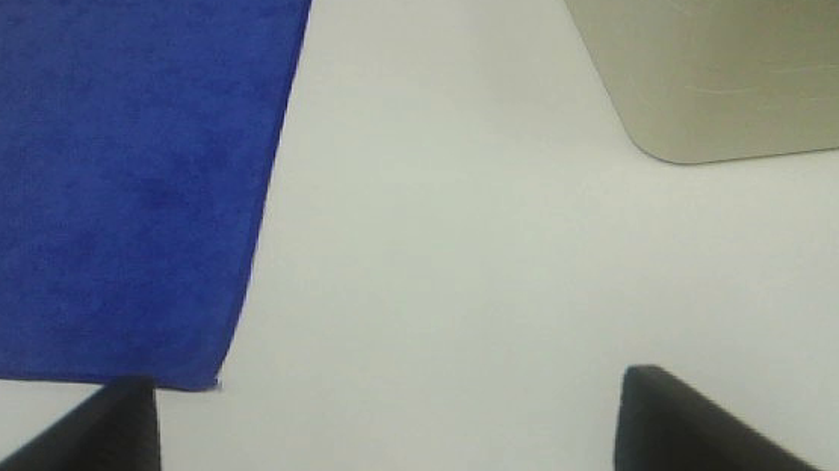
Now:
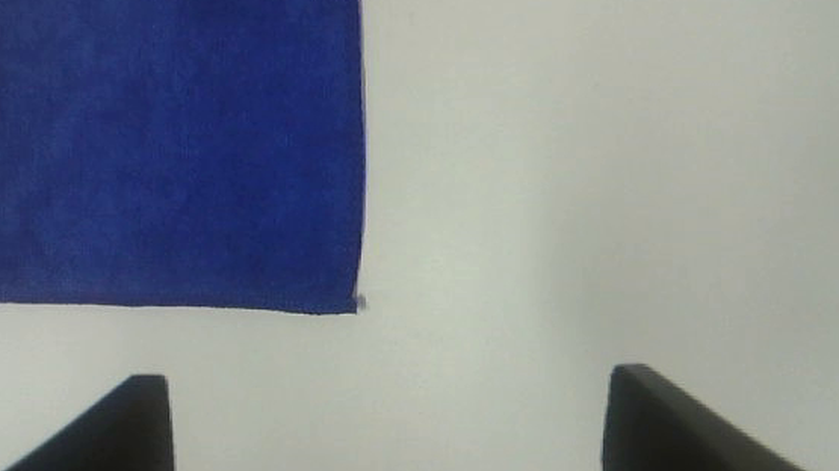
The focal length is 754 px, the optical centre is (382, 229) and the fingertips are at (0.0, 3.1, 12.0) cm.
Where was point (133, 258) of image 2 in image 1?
[37, 346]
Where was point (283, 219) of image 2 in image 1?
[174, 325]
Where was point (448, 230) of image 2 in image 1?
[294, 342]
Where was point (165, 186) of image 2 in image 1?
[85, 298]
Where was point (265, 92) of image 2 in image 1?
[185, 250]
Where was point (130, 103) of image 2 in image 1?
[80, 245]
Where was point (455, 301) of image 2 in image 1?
[292, 387]
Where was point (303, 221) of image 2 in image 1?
[189, 328]
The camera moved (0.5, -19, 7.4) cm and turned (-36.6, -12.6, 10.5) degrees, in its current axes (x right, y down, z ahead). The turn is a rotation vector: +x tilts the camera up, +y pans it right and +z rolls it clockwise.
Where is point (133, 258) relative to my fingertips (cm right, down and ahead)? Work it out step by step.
In image 1: (37, 346)
Lens distortion: small
Without the rotation = (37, 346) rotated by (36.6, 12.6, -10.5) degrees = (186, -106)
Shift in y = -106 - 258 = -364 px
Pixels from centre = -106 - 229 = -335 px
Depth = (focal length * move down - pixels from centre * move ahead) / shift = (754 * (-19) - (-335) * 7.4) / (-364) = (-14326 - (-2479)) / (-364) = -11847 / (-364) = 32.5 cm
Right of the camera = (x - centre x) * depth / focal length = (133 - 382) * 32.5 / 754 = -10.7 cm
Down from the camera = (y - centre y) * depth / focal length = (258 - 229) * 32.5 / 754 = 1.2 cm
From the fingertips = (right, down, depth) - fingertips = (-10.7, 1.2, 32.5) - (0.0, 3.1, 12.0) = (-10.7, -1.9, 20.5) cm
If I closed now, would that point be between the fingertips? no
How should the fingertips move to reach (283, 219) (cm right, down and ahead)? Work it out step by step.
In image 1: (174, 325)
Lens distortion: small
Without the rotation = (174, 325) rotated by (36.6, 12.6, -10.5) degrees = (310, -162)
Shift in y = -162 - 219 = -381 px
Pixels from centre = -162 - 229 = -391 px
Depth = (focal length * move down - pixels from centre * move ahead) / shift = (754 * (-19) - (-391) * 7.4) / (-381) = (-14326 - (-2893.4)) / (-381) = -11432.6 / (-381) = 30.0 cm
Right of the camera = (x - centre x) * depth / focal length = (283 - 382) * 30.0 / 754 = -3.9 cm
Down from the camera = (y - centre y) * depth / focal length = (219 - 229) * 30.0 / 754 = -0.4 cm
From the fingertips = (right, down, depth) - fingertips = (-3.9, -0.4, 30.0) - (0.0, 3.1, 12.0) = (-3.9, -3.5, 18.0) cm
If I closed now, would that point be between the fingertips? no
